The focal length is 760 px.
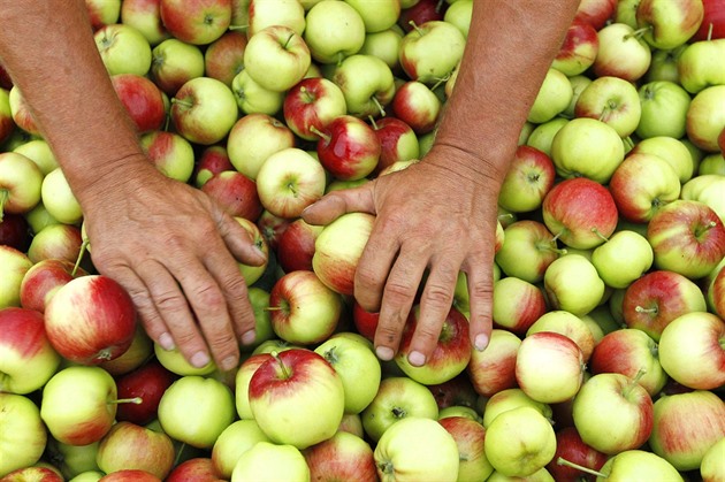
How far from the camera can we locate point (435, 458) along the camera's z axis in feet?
5.41

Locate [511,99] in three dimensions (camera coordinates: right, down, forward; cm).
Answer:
(42, -40, 214)

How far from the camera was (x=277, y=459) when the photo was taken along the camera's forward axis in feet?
5.27

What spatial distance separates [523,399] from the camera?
6.46 ft

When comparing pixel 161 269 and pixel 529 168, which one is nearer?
pixel 161 269

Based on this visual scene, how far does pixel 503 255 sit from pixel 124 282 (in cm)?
113

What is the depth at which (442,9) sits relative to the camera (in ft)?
10.1

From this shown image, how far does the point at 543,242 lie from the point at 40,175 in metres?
1.59

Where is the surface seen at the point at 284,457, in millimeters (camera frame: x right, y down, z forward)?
(-165, 458, 1617)

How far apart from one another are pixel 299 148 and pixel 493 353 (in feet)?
3.26

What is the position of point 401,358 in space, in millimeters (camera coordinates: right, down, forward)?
(101, 308, 2002)

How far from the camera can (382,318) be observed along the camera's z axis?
6.25ft

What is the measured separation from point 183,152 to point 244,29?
591mm

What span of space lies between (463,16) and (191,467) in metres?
1.91

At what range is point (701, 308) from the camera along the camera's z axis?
2176 millimetres

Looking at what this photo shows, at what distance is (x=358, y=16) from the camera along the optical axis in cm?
272

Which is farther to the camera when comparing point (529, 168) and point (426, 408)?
point (529, 168)

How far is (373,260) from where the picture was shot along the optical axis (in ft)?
6.23

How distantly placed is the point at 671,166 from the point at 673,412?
940mm

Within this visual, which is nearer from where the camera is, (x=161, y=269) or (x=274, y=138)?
(x=161, y=269)

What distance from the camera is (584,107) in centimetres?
266
